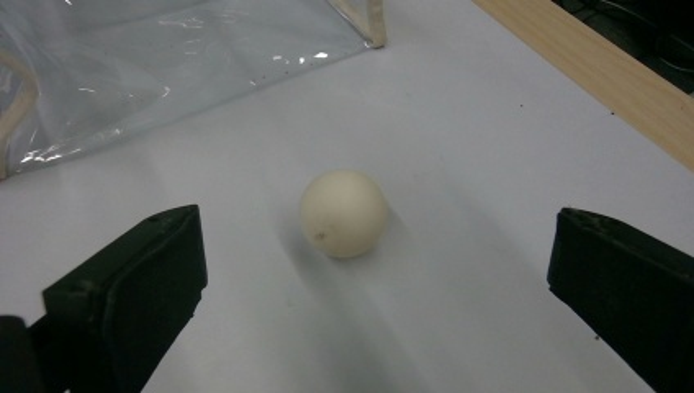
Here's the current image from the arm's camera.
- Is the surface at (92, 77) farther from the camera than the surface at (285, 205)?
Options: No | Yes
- Yes
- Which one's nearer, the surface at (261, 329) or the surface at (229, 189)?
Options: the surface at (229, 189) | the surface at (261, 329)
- the surface at (261, 329)
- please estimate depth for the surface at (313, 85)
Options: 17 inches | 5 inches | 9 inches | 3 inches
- 9 inches
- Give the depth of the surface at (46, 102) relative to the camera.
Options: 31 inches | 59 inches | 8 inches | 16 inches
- 8 inches
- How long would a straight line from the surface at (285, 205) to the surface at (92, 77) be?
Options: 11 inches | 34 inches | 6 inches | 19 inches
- 6 inches
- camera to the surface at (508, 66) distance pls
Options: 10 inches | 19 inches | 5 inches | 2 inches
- 10 inches
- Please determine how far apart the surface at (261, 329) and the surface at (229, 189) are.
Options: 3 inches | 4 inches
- 3 inches
